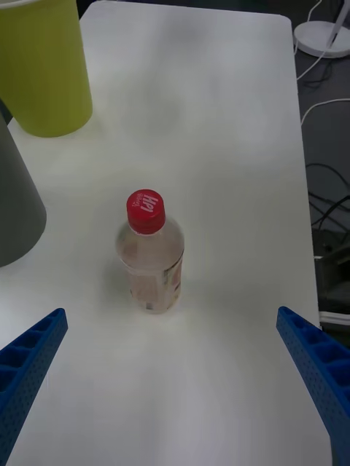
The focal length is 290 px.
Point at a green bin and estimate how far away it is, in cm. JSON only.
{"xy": [44, 73], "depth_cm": 46.1}
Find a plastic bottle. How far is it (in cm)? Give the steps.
Pixel: (151, 255)
Opposite edges: (122, 261), (184, 240)
Apparent span = √((184 - 122)² + (261 - 240)²) = 65 px
True span ≈ 6.3 cm
Distance from the camera = focal length × true span / apparent span = 290 × 6.3 / 65 = 28.1 cm
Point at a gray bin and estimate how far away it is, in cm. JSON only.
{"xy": [14, 204], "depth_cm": 37.8}
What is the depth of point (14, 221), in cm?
39.0
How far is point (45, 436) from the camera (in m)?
0.32
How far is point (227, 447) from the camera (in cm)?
32.2
